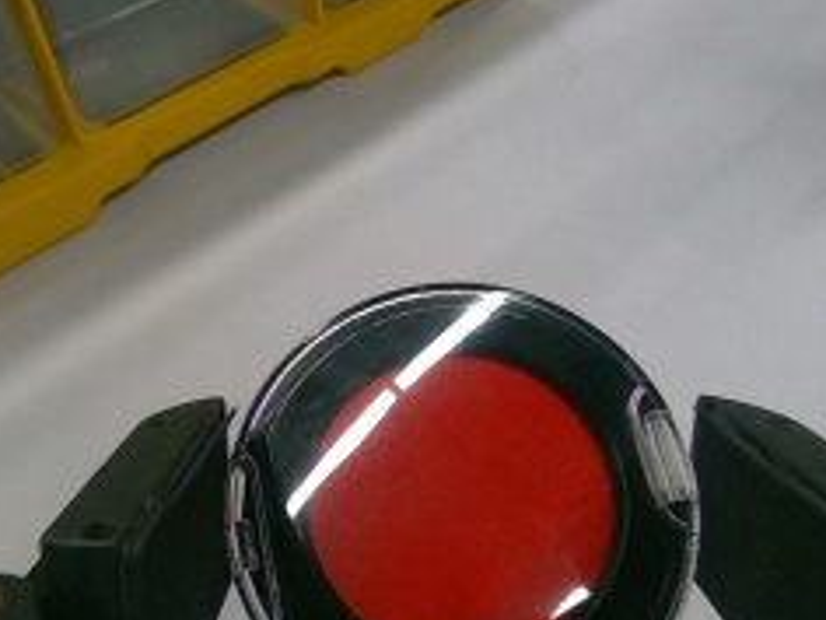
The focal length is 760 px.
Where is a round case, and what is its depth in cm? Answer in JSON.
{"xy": [463, 513], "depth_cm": 8.3}
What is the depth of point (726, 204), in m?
0.300
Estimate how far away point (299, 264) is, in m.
0.282
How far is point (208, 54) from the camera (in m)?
0.306
